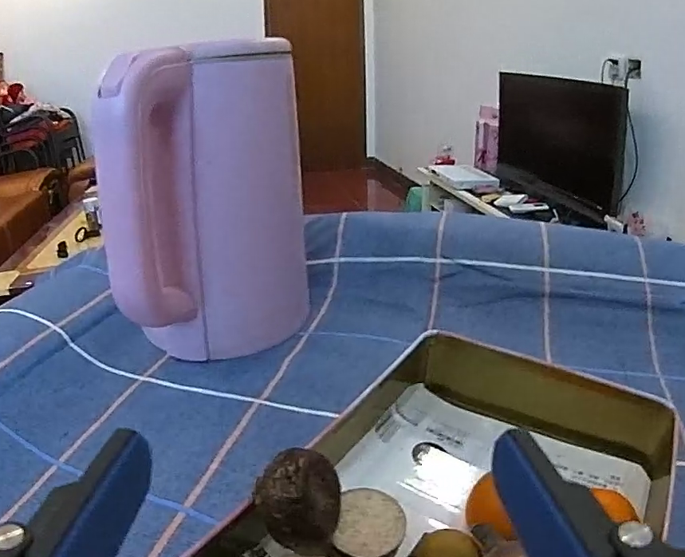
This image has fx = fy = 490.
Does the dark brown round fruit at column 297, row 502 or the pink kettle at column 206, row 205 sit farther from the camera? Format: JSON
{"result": "pink kettle"}

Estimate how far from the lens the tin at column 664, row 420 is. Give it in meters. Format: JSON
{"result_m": 0.201}

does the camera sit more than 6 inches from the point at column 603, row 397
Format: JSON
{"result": true}

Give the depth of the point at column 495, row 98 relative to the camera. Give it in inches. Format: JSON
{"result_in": 92.0}

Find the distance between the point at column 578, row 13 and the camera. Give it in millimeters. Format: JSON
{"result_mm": 1583}

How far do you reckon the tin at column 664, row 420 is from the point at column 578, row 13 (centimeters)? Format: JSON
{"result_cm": 195.7}

